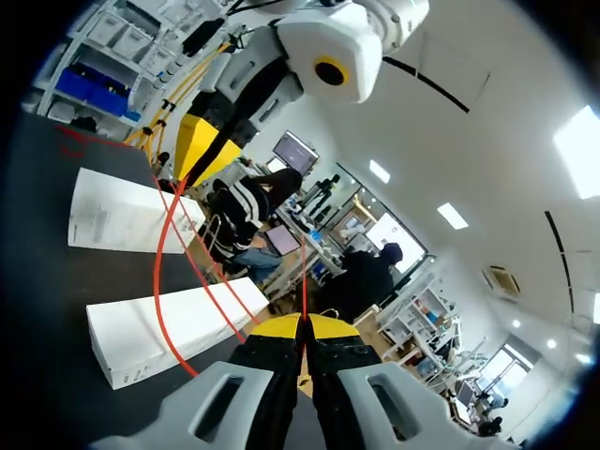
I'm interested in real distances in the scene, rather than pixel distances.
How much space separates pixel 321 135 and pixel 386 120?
209.2 centimetres

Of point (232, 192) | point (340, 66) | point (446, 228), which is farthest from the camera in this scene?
point (446, 228)

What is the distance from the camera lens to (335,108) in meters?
3.392

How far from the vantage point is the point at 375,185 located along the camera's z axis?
4912mm

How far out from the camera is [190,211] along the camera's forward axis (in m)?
0.340

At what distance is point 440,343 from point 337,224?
4.091 metres

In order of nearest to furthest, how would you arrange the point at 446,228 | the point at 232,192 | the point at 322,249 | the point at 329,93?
the point at 329,93, the point at 232,192, the point at 322,249, the point at 446,228

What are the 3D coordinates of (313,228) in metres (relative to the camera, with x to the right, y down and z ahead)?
(0.078, -0.013, 1.812)

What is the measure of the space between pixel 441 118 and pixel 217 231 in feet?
7.835

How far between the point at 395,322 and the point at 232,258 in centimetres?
413.4

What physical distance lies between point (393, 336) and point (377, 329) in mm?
486

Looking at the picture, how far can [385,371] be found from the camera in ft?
0.156

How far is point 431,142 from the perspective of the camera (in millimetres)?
2013

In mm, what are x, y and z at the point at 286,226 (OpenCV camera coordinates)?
(-161, -28, 1698)

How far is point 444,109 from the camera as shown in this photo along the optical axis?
137.1 cm

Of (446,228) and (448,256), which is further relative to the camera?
(448,256)

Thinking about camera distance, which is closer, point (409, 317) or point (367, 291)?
point (367, 291)

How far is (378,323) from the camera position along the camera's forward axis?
13.318 feet

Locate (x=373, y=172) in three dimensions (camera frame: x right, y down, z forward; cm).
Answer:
(169.3, -142.4, 454.3)

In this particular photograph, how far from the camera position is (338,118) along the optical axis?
3685mm

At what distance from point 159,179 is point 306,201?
115.07 inches

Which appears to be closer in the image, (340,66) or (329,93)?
(340,66)

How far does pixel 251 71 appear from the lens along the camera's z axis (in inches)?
3.99
